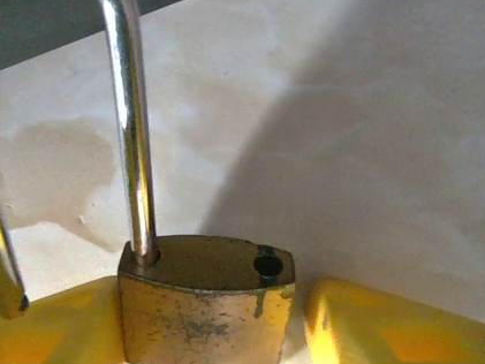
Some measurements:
(1) What is the distance that the fingertips are from the brass padlock seen at (204, 306) in cm?
Solution: Approx. 1.8 cm
